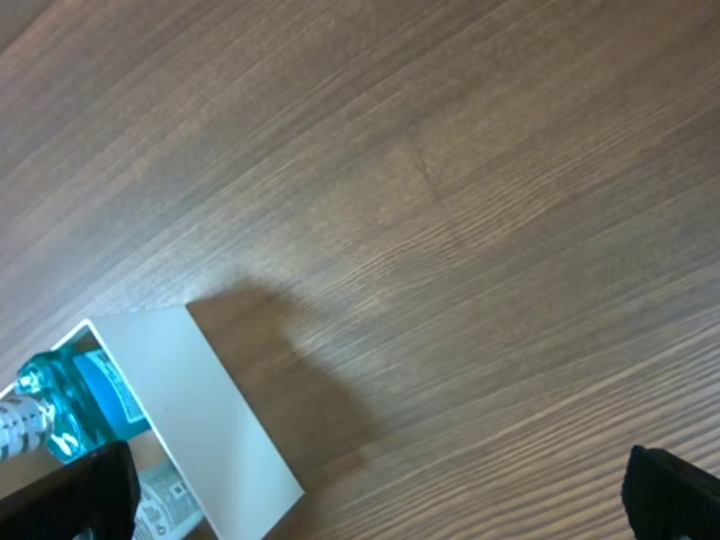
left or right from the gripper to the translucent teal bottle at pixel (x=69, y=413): left
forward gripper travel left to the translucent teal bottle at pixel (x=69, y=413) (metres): 0.168
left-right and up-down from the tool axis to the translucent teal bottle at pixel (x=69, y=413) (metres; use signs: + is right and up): (-0.194, -0.126)
